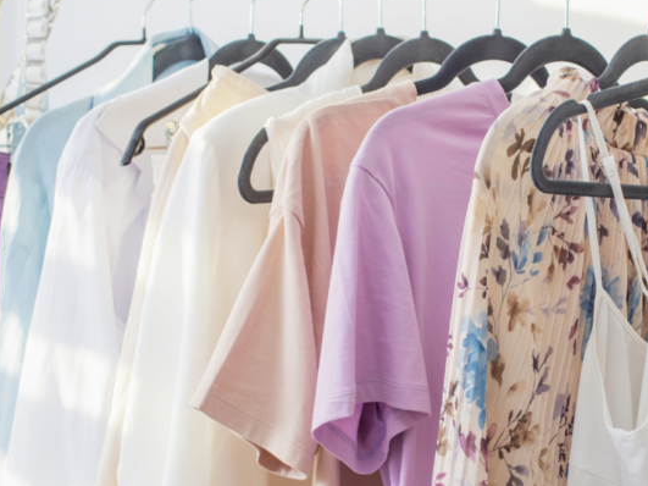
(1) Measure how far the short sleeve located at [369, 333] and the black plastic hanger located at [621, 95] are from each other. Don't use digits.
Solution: Twenty-nine centimetres.
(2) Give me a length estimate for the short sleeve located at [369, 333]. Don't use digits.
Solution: Twenty-four centimetres.
